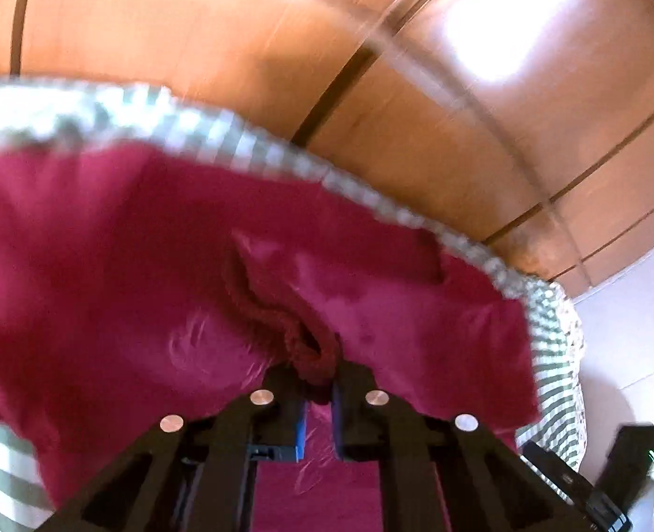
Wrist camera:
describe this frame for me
A black two-jaw gripper is pinching a dark red piece of fabric lying on a green and white checked cloth, with brown tiled flooring beyond.

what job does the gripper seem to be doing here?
It seems to be folding or handling a piece of fabric.

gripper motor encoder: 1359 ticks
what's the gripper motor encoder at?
The gripper motor encoder reads 1359 ticks.

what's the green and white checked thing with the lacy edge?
a cloth, probably a tablecloth

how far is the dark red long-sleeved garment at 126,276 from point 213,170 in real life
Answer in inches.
~3.4 in

